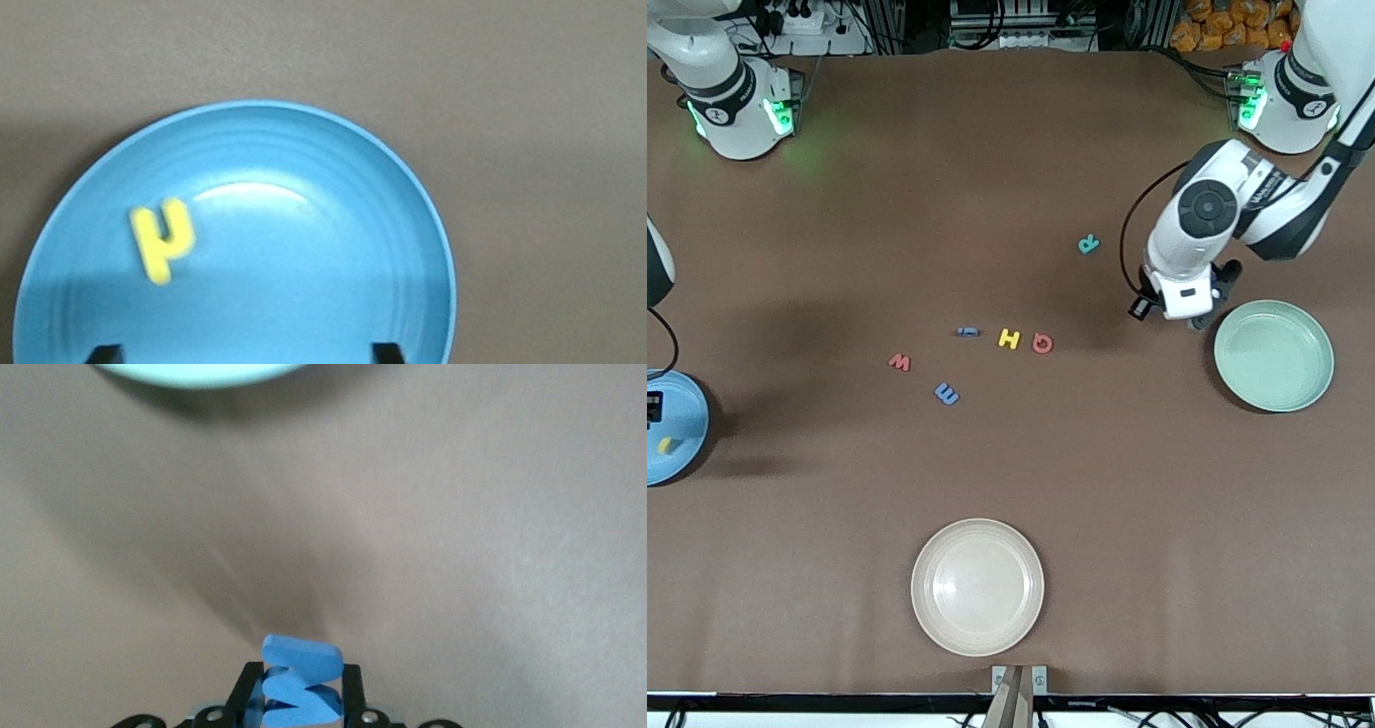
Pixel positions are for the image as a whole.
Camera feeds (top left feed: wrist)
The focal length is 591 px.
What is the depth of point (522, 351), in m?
0.33
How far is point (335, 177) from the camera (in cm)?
28.4
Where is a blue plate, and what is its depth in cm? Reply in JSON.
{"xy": [299, 285], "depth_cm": 28.5}
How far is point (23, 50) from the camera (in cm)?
24.8
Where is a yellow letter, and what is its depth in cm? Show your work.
Position in the image: (163, 243)
Edge pixels: (138, 249), (194, 233)
Apparent span = √((194 − 138)² + (249 − 233)²) = 58 px
True span ≈ 2.5 cm
Depth = focal length × true span / apparent span = 591 × 2.5 / 58 = 25.5 cm
